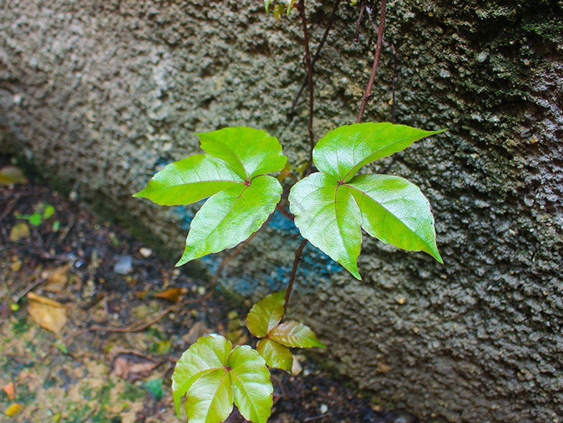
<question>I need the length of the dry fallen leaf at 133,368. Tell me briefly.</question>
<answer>Maybe 41 millimeters.</answer>
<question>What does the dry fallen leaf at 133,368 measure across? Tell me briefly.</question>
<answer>My estimate is 19 millimeters.</answer>
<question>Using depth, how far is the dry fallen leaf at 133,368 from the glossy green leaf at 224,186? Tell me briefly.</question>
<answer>Roughly 268 millimeters in a straight line.</answer>
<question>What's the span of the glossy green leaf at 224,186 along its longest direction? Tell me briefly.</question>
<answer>About 93 millimeters, I think.</answer>
